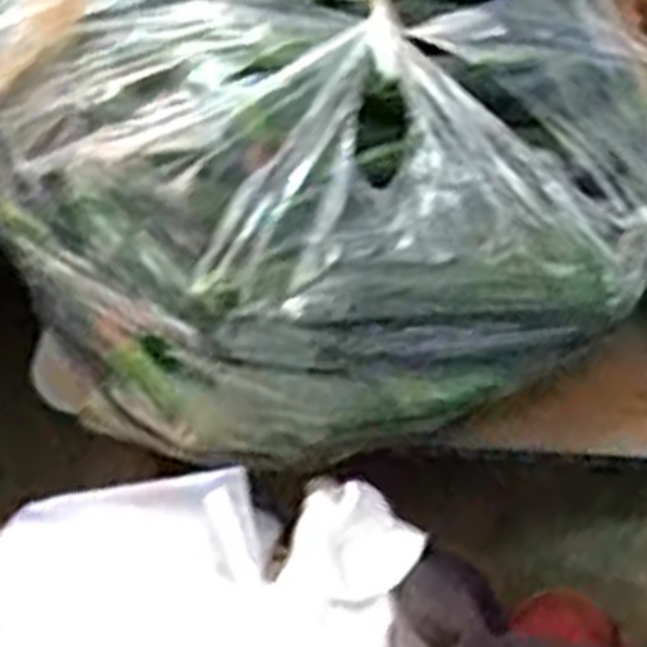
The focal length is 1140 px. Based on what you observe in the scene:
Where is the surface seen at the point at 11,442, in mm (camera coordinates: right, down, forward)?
(-238, 90, 869)

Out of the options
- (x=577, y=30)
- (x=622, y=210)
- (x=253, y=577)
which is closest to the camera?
(x=253, y=577)

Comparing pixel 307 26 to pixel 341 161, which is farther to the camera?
pixel 307 26

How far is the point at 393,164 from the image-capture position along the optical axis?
0.681 metres

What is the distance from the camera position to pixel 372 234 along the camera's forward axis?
651mm

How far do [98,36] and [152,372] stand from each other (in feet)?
0.779

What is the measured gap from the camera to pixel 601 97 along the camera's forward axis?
0.761 m

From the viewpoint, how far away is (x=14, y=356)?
86.5 cm

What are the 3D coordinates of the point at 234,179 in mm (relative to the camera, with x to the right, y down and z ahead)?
(-54, -88, 683)

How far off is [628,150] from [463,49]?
130 mm

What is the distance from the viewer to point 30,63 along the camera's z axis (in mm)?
724

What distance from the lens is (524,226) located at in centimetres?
67.4

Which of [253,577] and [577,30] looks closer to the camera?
[253,577]

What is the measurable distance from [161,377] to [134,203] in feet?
0.360

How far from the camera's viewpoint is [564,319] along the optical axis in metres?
0.691

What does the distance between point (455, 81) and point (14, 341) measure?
39.1 centimetres

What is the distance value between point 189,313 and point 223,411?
7.2 centimetres

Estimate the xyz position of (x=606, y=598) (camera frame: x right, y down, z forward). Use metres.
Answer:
(0.233, 0.225, 0.961)

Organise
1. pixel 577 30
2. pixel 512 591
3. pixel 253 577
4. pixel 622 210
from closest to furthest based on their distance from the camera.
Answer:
pixel 253 577, pixel 622 210, pixel 577 30, pixel 512 591

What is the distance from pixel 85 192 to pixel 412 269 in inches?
7.79

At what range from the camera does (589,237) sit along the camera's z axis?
2.298 ft

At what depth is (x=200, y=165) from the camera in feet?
2.170
